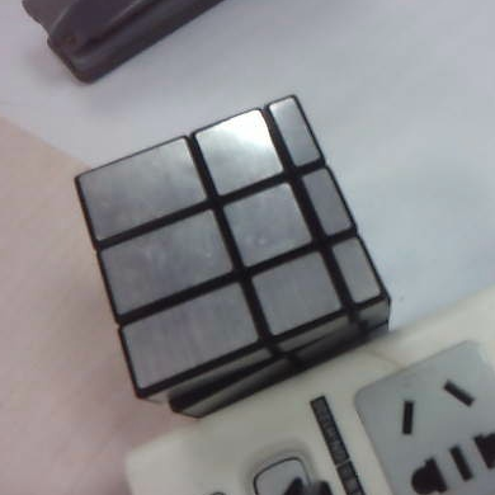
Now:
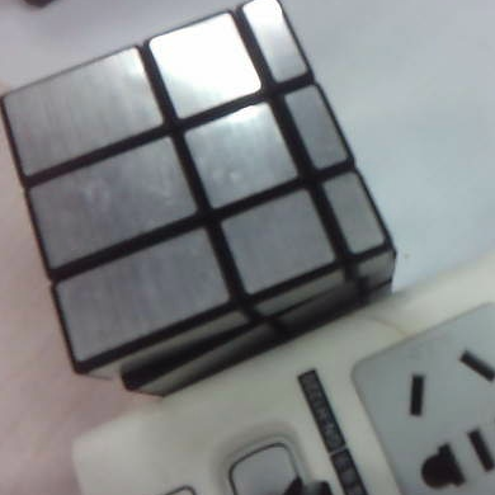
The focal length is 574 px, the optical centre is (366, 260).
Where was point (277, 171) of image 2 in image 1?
[295, 237]
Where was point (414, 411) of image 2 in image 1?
[406, 431]
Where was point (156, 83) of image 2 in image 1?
[201, 166]
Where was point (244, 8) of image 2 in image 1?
[270, 107]
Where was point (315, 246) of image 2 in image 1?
[326, 297]
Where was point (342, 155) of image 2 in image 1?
[347, 224]
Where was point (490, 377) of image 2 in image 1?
[468, 403]
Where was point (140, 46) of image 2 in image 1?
[187, 136]
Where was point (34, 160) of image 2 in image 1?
[104, 228]
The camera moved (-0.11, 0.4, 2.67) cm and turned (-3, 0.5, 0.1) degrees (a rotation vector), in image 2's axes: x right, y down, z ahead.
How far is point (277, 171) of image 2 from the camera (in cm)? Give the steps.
In image 1: (295, 237)
Lens distortion: small
With the camera's turn undone = (295, 237) rotated by (3, -0.5, -0.1) degrees = (290, 207)
Disparity in y = 207 - 171 = 36 px
Pixels from centre = 207 - 260 = -53 px
Depth = (focal length * move down - pixels from centre * move ahead) / disparity = (574 * 0.4 - (-53) * 2.67) / 36 = (229.6 - (-141.51)) / 36 = 371.11 / 36 = 10.3 cm
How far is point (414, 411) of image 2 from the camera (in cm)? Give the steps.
In image 1: (406, 431)
Lens distortion: small
With the camera's turn undone = (406, 431) rotated by (3, -0.5, -0.1) degrees = (401, 399)
Disparity in x = 401 - 414 = -13 px
Pixels from centre = 401 - 366 = 35 px
Depth = (focal length * move right - pixels from centre * move ahead) / disparity = (574 * (-0.11) - 35 * 2.67) / (-13) = (-63.14 - 93.45) / (-13) = -156.59 / (-13) = 12.0 cm
